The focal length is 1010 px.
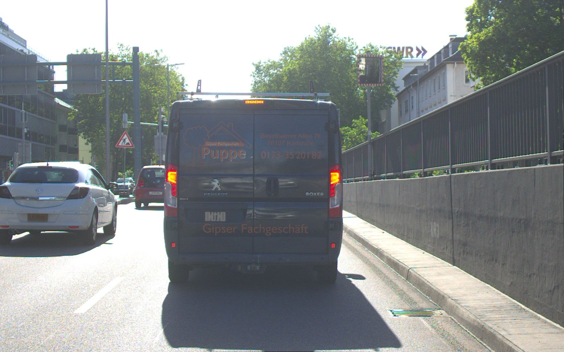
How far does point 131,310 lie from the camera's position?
9995mm

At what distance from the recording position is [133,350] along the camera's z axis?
7991 mm

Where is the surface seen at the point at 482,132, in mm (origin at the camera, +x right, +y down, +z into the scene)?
(2541, -496, 12653)

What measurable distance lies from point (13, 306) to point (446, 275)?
4887 mm

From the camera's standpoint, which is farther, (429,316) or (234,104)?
(234,104)

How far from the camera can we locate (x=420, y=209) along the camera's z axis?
15.6m

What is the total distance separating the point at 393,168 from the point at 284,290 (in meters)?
10.6

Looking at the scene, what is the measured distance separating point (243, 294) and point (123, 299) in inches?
53.0

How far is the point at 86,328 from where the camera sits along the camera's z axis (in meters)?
9.06

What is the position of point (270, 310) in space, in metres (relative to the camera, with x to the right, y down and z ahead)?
(-0.10, 1.36, 9.98)

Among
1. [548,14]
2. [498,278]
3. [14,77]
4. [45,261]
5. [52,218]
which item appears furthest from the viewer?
[14,77]

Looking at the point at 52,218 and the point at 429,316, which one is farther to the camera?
the point at 52,218

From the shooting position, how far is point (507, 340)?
7.74 m

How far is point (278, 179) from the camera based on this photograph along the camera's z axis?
10.9m

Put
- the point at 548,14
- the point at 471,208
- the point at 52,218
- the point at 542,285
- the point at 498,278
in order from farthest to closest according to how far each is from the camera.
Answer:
the point at 548,14 → the point at 52,218 → the point at 471,208 → the point at 498,278 → the point at 542,285

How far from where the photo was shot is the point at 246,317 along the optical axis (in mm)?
9737

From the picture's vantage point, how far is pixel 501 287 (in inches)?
402

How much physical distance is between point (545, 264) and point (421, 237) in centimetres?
707

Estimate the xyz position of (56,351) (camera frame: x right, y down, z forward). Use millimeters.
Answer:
(-1756, 1395, 7896)

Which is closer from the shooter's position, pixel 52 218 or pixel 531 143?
pixel 531 143

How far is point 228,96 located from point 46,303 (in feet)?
9.84

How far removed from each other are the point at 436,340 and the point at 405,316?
124 cm

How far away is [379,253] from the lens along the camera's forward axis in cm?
1614
